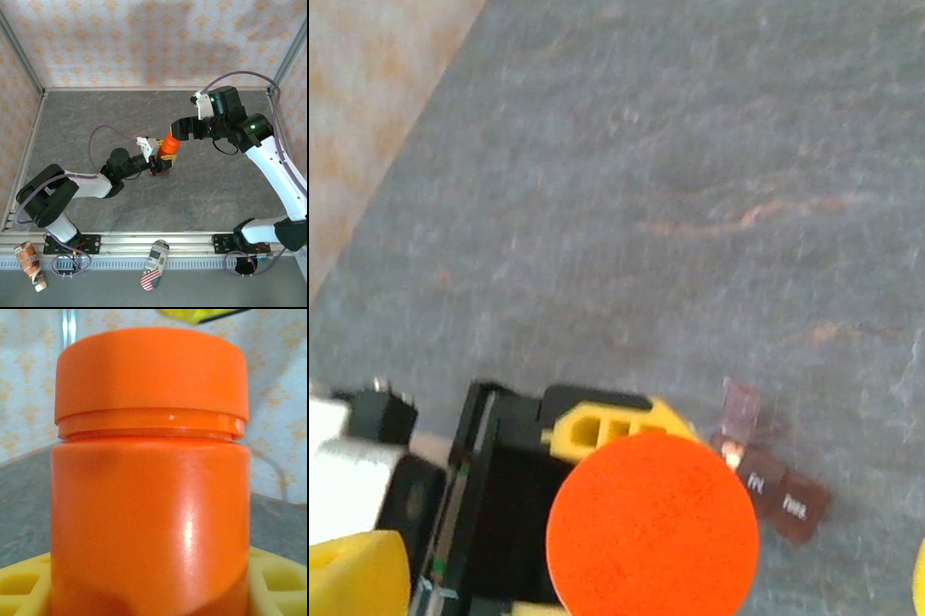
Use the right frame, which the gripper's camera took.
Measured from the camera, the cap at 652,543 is 13.6cm away.
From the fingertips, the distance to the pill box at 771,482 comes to 29.2cm.
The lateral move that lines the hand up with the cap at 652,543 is 0.2cm to the left.
